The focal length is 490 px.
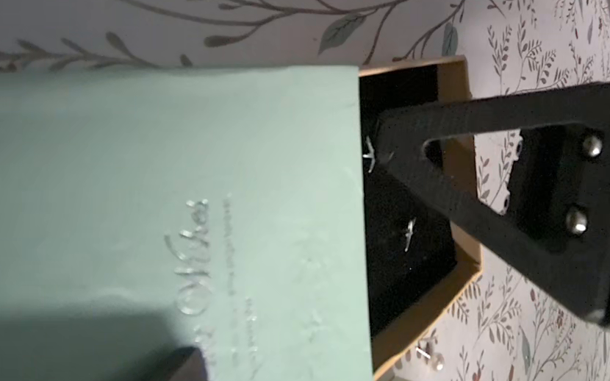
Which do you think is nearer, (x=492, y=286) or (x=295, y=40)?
(x=295, y=40)

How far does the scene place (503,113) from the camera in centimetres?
13.4

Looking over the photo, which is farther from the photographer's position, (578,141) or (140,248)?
(578,141)

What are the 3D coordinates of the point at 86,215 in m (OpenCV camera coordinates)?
(-0.034, 0.003, 0.098)

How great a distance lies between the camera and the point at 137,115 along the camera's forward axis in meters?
0.101

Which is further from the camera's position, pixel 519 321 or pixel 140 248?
pixel 519 321

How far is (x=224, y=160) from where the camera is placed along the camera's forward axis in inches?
4.48

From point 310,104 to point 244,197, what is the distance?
27mm

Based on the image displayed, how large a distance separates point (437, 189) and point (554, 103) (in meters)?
0.042

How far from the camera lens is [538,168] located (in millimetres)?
162

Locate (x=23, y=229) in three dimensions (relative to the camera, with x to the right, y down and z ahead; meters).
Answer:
(-0.041, 0.004, 0.092)

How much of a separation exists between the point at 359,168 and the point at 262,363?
49 millimetres

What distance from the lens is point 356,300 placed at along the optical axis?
5.74 inches

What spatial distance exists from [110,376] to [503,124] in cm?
10.3

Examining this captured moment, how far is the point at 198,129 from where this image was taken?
0.357ft

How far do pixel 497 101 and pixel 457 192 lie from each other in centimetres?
2.8

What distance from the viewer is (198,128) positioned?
109 mm

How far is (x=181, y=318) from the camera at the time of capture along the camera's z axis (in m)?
0.112

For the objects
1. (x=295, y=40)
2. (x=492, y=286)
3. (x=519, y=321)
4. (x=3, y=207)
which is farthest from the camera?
(x=519, y=321)

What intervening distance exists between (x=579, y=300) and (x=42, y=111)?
12.7cm

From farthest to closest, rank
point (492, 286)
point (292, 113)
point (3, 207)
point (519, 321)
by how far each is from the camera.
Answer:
point (519, 321), point (492, 286), point (292, 113), point (3, 207)

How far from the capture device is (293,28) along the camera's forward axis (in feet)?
0.551

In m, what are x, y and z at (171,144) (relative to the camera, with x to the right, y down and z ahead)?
(-0.024, -0.009, 0.106)
